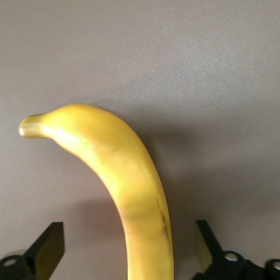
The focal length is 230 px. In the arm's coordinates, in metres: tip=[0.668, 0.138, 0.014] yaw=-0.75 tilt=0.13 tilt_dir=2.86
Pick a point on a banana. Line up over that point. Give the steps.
Banana: at (131, 179)
Spot straight below the gripper: (130, 226)
Error right in the image: about 0.002 m
Error up in the image: about 0.036 m
Image right, in the arm's axes = (cos(yaw), sin(yaw)) = (cos(-0.75), sin(-0.75)) = (0.732, -0.682)
Image up, in the arm's axes = (-sin(yaw), cos(yaw)) = (0.682, 0.732)
Move = error right * image right + error up * image up = 0.002 * (0.732, -0.682) + 0.036 * (0.682, 0.732) = (0.026, 0.025) m
Target = tip + move = (0.668, 0.138) + (0.026, 0.025) = (0.694, 0.163) m
Length of the move = sqrt(0.026^2 + 0.025^2) = 0.036 m
Lined up before moving (within 0.02 m)? 0.036 >= 0.02, so no
